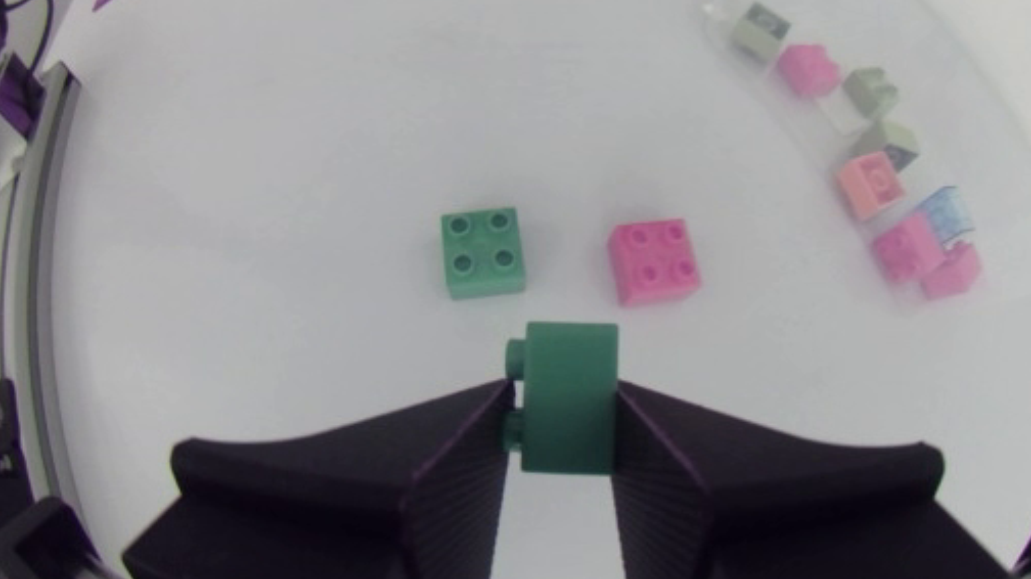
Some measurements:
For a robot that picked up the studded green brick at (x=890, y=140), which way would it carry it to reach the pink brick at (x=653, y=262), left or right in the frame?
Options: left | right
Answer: left
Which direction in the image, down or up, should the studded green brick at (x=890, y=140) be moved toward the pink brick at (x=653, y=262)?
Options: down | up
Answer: down
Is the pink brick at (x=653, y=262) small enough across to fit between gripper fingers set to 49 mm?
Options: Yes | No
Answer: Yes
